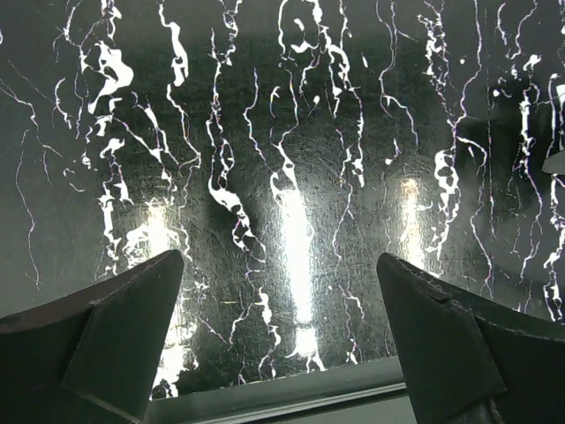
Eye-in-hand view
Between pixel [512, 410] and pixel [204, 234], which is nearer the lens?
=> Pixel [512, 410], it seems.
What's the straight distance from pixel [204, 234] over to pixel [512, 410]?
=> approx 26.7 cm
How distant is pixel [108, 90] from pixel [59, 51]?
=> Close to 4.6 cm.
